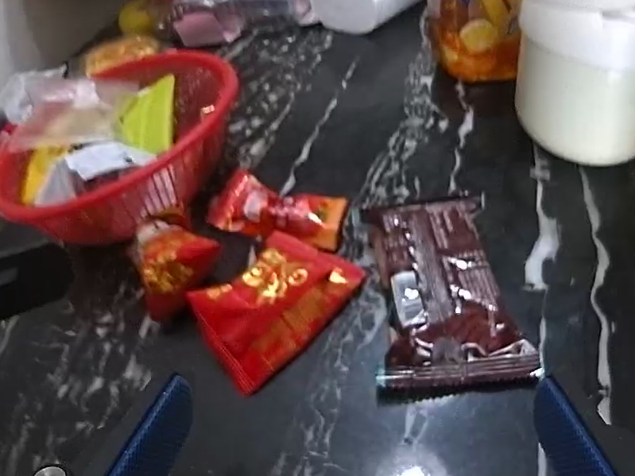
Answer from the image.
Which side of the red pack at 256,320, left or right in the camera view, faces away from the brown chocolate packet at 454,334?
Answer: left
Reading the objects left to right like words in a sentence, does the brown chocolate packet at 454,334 come after or before the red pack?
Answer: after
